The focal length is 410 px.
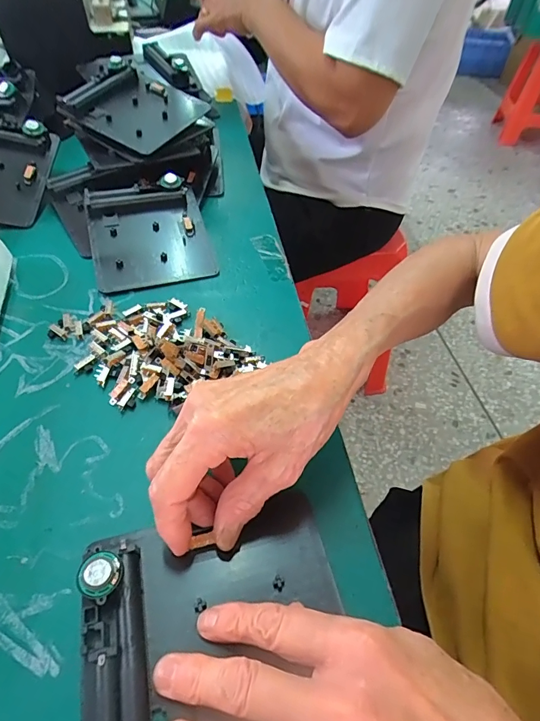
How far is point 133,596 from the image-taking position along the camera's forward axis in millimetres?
213

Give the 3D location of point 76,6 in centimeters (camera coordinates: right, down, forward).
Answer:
(-28.2, -51.7, 60.3)

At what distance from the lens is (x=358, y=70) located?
0.547 meters

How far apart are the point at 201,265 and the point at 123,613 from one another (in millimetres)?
288

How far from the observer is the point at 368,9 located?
0.470 meters

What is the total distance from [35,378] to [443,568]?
1.139 feet

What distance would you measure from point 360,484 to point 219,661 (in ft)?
3.092

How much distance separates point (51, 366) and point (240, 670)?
0.812 feet

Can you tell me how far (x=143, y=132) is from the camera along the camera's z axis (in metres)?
0.439

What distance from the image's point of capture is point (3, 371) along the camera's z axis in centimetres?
31.4

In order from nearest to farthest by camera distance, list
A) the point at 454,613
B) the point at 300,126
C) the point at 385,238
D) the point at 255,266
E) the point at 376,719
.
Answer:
the point at 376,719 → the point at 454,613 → the point at 255,266 → the point at 300,126 → the point at 385,238

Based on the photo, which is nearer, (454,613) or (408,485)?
(454,613)

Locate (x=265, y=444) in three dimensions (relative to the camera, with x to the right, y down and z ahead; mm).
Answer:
(-2, 41, 204)

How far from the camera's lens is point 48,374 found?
12.37 inches

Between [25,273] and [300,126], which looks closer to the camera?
[25,273]

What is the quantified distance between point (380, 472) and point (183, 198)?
891mm

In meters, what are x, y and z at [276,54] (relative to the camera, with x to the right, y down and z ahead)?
(0.010, -0.475, 0.639)

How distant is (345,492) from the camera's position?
0.263 metres

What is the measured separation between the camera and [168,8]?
37.04 inches

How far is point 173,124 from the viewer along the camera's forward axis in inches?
17.90

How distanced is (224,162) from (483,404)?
42.52 inches

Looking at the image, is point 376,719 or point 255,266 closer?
point 376,719

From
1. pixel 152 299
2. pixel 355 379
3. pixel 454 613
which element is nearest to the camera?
pixel 355 379
